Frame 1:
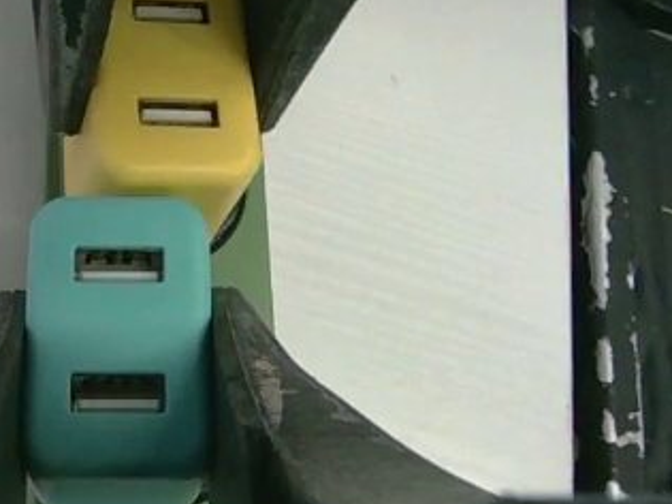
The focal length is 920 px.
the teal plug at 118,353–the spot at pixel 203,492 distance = 22mm
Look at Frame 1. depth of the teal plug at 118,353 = 119mm
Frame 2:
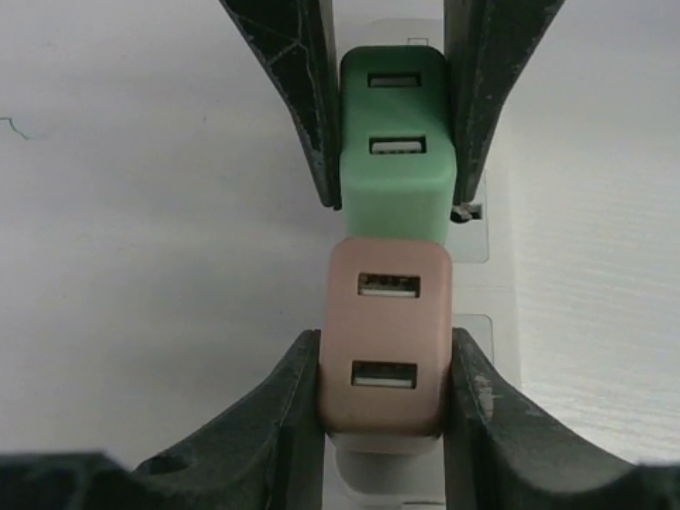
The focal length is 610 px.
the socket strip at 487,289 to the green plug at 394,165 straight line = 89mm
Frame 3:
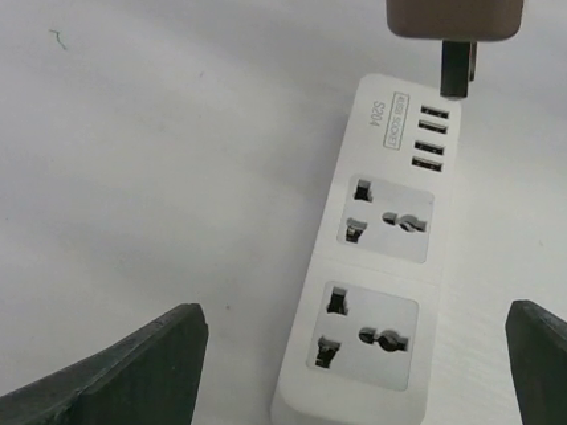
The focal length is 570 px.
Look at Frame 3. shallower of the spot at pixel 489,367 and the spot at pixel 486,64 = the spot at pixel 489,367
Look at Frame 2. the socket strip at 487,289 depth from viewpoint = 200mm
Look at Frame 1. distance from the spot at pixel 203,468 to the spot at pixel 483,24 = 198mm
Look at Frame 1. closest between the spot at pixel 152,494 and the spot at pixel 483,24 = the spot at pixel 152,494
